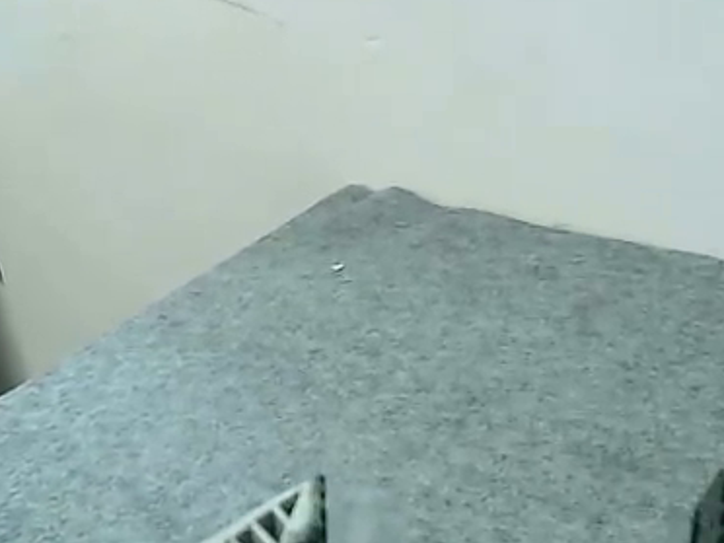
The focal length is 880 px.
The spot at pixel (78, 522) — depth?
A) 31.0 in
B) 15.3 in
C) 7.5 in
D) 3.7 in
B)
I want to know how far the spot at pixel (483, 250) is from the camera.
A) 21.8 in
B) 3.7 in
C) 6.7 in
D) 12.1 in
A)
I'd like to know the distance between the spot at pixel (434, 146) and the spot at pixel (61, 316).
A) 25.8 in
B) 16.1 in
A)
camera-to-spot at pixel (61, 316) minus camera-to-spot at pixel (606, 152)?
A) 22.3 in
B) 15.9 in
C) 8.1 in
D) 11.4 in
A)
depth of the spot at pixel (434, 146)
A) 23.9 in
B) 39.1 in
A)
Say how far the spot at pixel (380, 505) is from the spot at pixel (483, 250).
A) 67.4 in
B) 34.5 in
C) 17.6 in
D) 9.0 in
D)
